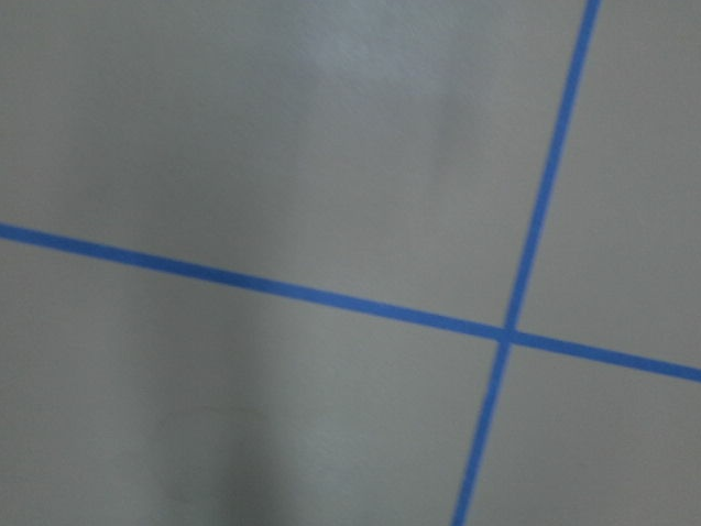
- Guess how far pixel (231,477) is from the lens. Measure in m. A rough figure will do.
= 0.36
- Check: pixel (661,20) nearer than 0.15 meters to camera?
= no
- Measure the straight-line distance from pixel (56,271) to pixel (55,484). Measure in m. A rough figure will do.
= 0.15
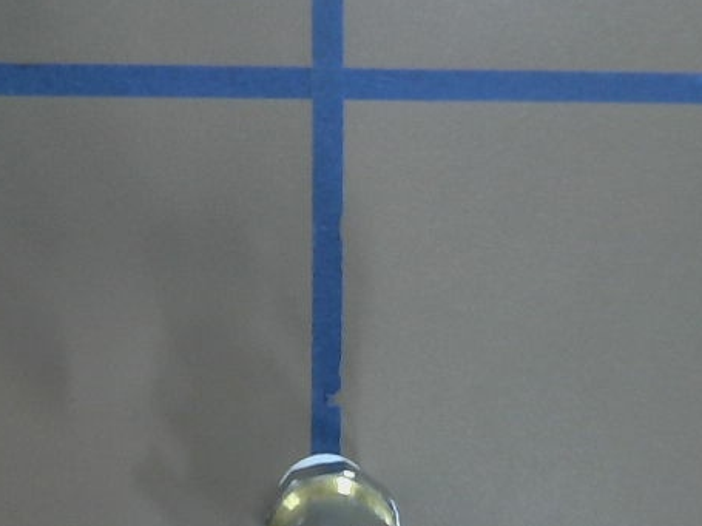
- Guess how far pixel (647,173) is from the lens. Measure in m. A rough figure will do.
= 0.27
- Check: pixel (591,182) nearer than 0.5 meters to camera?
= yes
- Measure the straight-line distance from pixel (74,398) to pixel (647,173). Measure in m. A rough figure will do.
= 0.23
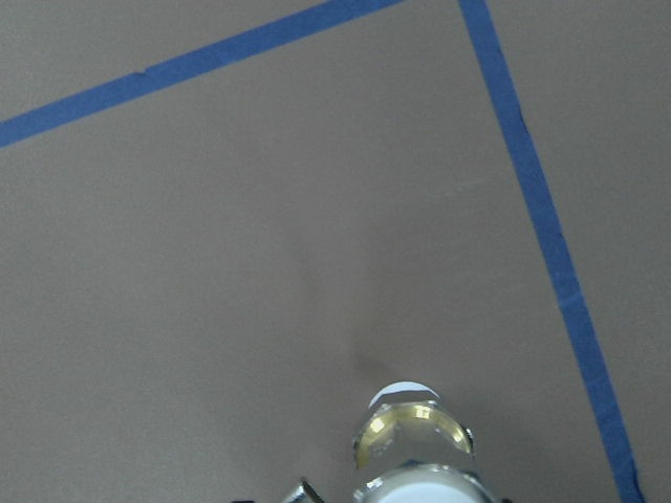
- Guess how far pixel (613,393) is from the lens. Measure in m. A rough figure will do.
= 0.20
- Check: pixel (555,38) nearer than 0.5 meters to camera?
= yes
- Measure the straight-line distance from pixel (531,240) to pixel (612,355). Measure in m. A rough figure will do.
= 0.06
